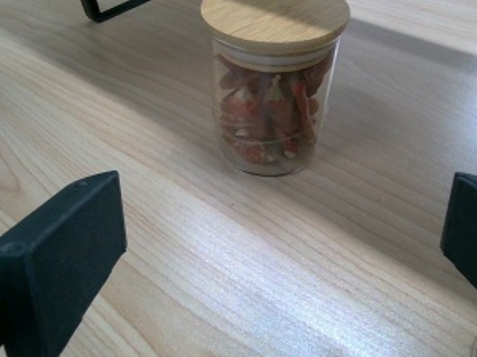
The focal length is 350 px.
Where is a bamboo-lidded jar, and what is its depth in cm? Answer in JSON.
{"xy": [276, 18], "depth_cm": 15.4}
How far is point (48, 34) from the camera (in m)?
0.33
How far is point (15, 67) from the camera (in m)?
0.28
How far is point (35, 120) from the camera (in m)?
0.24
